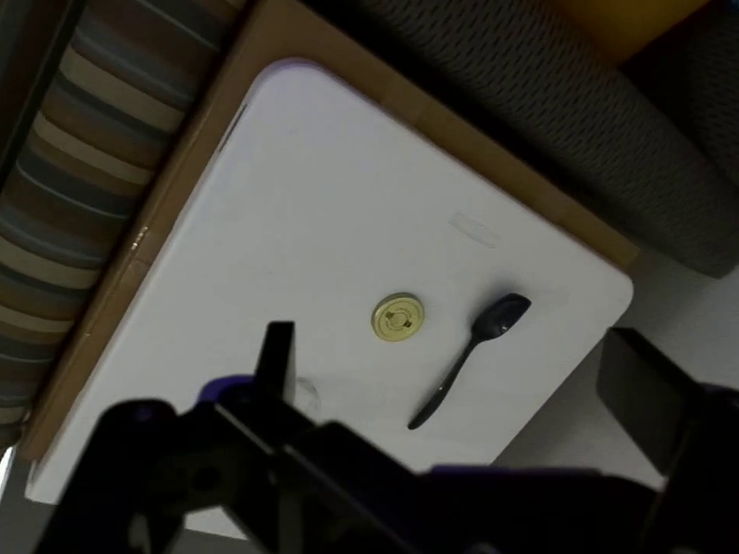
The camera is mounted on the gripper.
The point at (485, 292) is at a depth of 733 mm.
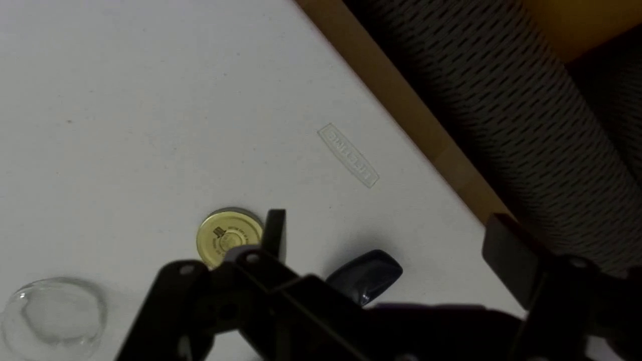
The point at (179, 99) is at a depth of 326 mm.
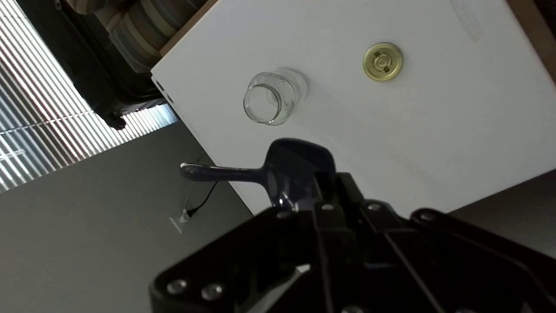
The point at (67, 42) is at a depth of 1031 mm.
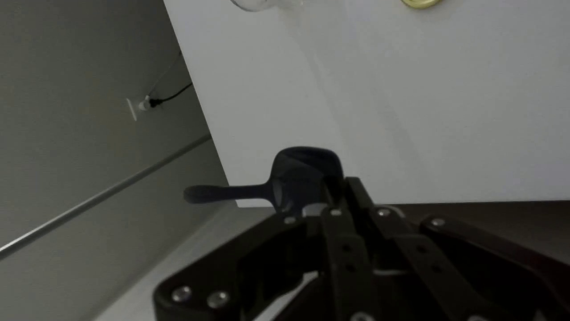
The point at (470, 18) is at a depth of 415 mm.
